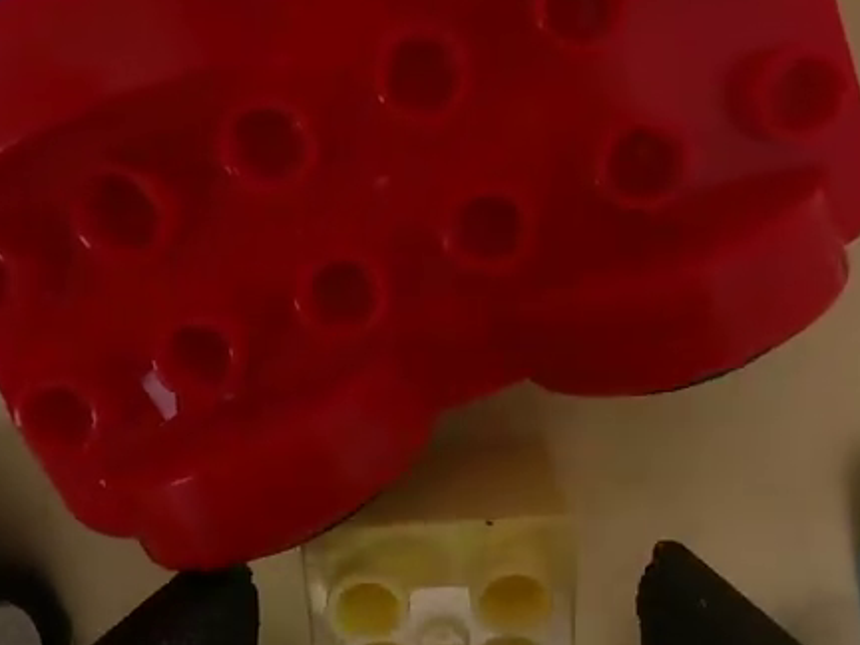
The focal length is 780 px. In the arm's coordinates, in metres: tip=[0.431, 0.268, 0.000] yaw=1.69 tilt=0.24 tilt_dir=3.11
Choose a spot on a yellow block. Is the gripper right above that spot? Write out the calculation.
Yellow block: pixel (438, 568)
Spot straight below the gripper: (445, 586)
Offset right in the picture: about -0.001 m
Offset up in the picture: about 0.004 m
Picture right, in the arm's axes = (cos(yaw), sin(yaw)) = (cos(1.69), sin(1.69)) = (-0.119, 0.993)
Picture up, in the arm's axes = (-sin(yaw), cos(yaw)) = (-0.993, -0.119)
Move = offset right * picture right + offset up * picture up = -0.001 * (-0.119, 0.993) + 0.004 * (-0.993, -0.119) = (-0.004, -0.001) m
New position = tip + move = (0.431, 0.268) + (-0.004, -0.001) = (0.427, 0.267) m
Distance to move = sqrt((-0.004)^2 + (-0.001)^2) = 0.004 m
Lined up (within 0.02 m)? 0.004 < 0.02, so yes
